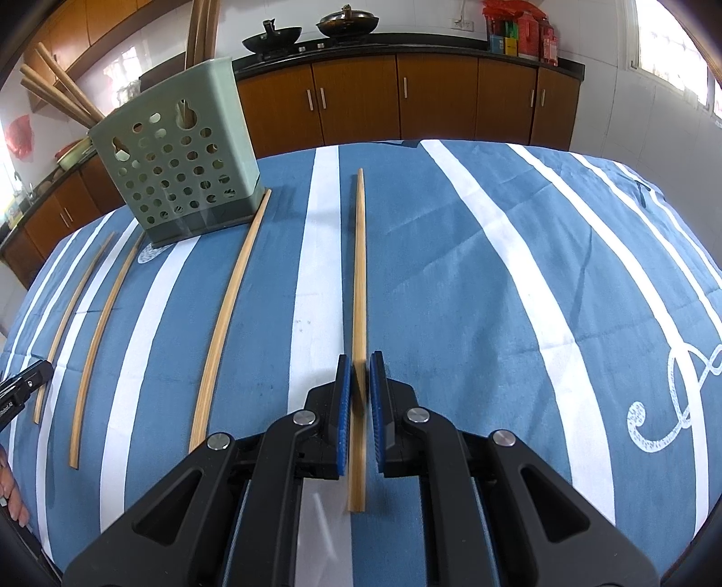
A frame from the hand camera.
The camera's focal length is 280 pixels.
Is pixel 154,236 more in the foreground than the chopstick near 227,310? Yes or no? -> no
So how far away from us is pixel 394,59 in this picture? No need to be exact. -> 901 mm
How do pixel 160,370 and pixel 447,151 compare, which is closer to the camera? -> pixel 160,370
